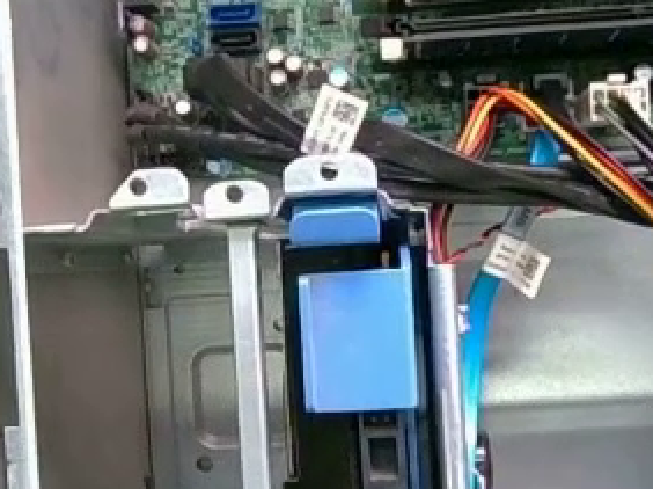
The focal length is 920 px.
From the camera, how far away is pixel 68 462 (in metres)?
0.242

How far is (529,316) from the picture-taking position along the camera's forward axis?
0.324 metres

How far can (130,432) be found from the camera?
30.3 cm

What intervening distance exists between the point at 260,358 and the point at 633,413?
0.633ft

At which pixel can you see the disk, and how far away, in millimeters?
(353,378), 171 millimeters

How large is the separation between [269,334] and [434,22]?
0.159 meters

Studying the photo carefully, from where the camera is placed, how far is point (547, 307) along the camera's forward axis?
32.3 centimetres

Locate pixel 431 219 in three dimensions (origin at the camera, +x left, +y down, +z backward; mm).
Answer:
(-30, -7, -259)

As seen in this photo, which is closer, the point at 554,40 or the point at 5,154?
the point at 5,154

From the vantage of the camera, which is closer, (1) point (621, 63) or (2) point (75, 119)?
(2) point (75, 119)

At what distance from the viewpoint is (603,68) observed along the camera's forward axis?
0.985 ft

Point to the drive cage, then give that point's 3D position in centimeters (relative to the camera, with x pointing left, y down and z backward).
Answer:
[209, 378], at (4.2, 4.8, -32.9)

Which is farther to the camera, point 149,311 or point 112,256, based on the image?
point 149,311

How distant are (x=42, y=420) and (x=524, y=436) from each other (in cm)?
17.1

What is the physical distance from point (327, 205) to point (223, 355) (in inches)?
6.64

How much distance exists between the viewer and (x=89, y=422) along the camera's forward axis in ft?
0.860

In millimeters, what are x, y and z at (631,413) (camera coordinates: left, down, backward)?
(-108, 60, -320)

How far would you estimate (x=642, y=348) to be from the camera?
0.320 metres

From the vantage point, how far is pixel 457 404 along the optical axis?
0.591 feet
